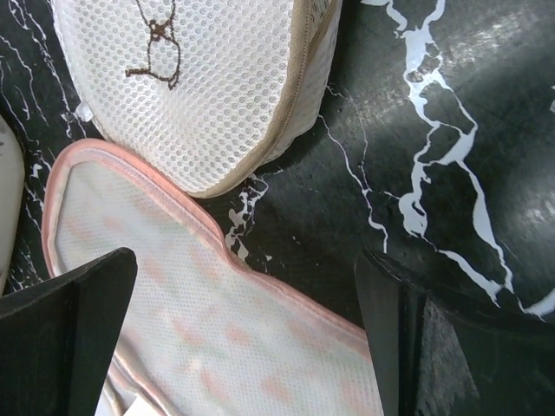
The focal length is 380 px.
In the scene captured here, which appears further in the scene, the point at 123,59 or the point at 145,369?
the point at 145,369

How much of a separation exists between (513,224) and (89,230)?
10.70 inches

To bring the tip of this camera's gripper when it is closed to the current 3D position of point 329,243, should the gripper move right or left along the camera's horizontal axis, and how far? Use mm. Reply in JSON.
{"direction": "right", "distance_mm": 40}

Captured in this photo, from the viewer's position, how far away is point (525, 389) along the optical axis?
59 mm

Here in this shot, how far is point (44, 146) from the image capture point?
0.954ft

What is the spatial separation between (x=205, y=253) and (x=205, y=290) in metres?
0.03

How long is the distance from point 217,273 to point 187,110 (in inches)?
3.92

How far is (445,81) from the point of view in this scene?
15.4 centimetres

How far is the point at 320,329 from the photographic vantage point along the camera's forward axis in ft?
0.61

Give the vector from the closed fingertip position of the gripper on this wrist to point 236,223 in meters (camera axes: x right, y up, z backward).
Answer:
(-0.011, 0.010, -0.074)

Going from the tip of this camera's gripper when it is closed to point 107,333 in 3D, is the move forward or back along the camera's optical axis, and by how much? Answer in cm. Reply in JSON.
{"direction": "back", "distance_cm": 3.1}

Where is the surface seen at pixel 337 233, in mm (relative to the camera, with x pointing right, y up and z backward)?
(31, -13, -194)

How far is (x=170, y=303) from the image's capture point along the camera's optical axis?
0.880ft

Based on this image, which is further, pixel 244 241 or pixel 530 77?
pixel 244 241

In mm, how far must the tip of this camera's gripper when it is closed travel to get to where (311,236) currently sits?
62

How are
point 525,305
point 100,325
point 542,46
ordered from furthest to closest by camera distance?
point 525,305
point 542,46
point 100,325

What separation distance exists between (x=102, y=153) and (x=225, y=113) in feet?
0.30

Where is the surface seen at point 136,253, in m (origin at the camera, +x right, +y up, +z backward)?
(-0.104, -0.034, -0.272)

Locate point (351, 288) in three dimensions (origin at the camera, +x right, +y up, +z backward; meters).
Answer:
(0.039, -0.042, -0.199)

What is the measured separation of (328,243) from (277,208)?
1.32 inches

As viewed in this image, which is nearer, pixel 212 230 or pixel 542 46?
pixel 542 46

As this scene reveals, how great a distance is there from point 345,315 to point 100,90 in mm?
186

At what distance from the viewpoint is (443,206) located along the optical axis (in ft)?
0.55

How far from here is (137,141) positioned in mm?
206

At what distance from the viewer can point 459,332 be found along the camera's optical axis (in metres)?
0.08

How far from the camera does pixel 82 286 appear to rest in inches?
3.94

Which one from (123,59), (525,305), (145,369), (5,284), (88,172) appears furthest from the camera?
(5,284)
